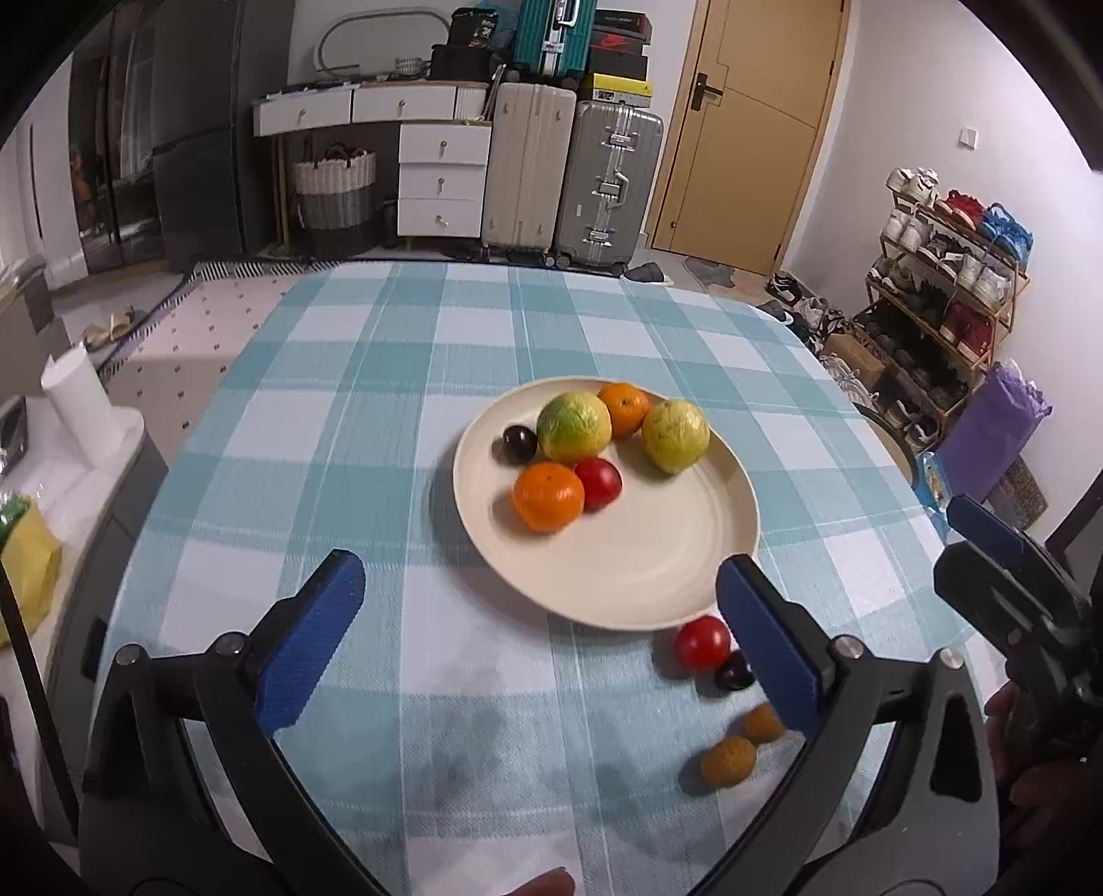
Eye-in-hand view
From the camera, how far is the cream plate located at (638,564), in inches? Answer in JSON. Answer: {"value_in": 9.3}
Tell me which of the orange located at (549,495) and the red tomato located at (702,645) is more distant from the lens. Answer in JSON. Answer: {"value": "orange"}
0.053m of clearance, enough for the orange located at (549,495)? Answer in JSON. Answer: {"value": true}
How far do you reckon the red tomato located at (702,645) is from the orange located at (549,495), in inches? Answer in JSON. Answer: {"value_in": 4.5}
